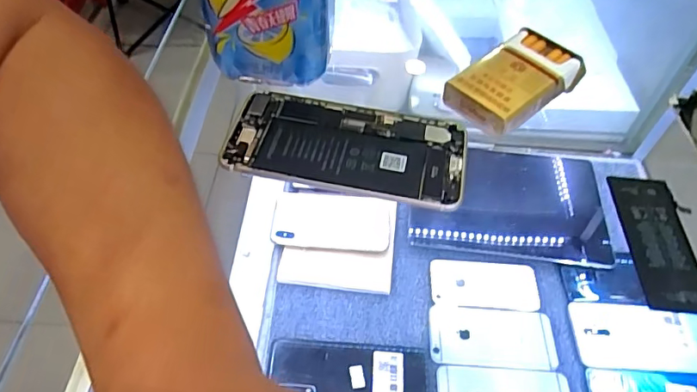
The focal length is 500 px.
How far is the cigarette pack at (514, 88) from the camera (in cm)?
36.6
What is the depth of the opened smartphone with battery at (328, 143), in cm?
33.5
